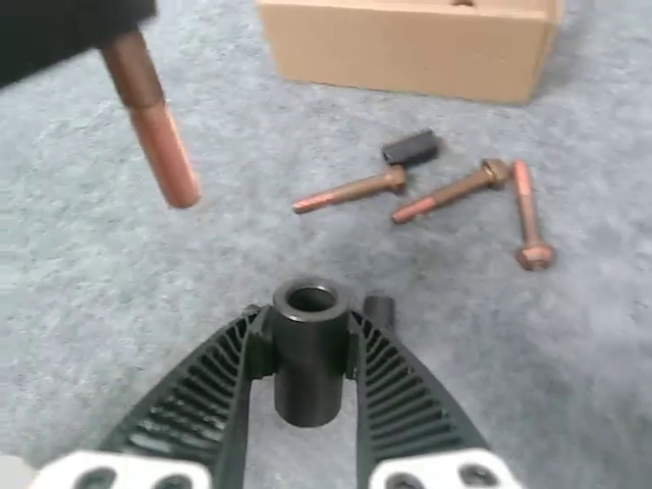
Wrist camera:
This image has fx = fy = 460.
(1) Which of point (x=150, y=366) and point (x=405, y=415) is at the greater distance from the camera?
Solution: Point (x=150, y=366).
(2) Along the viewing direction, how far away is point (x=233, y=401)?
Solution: Its depth is about 9.3 cm.
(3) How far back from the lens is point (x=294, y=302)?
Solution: Its depth is about 12.7 cm.
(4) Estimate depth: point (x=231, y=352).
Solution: Depth: 11.0 cm.
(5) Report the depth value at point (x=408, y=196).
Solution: It's about 29.7 cm away.
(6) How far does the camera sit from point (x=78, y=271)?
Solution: Its depth is about 30.8 cm.
